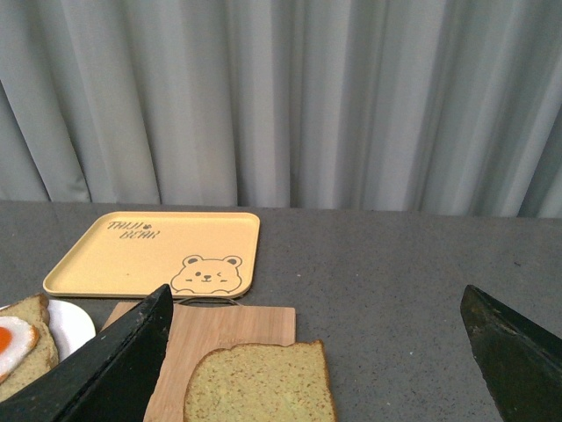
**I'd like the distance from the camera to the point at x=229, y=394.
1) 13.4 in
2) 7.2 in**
1

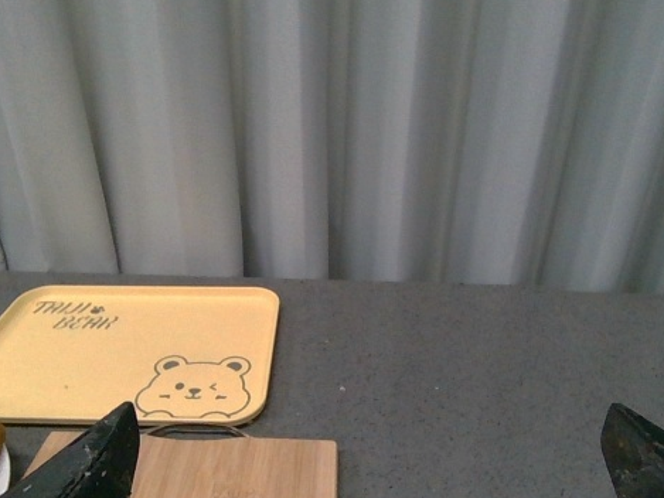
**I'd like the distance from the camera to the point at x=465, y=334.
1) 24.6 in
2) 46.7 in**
1

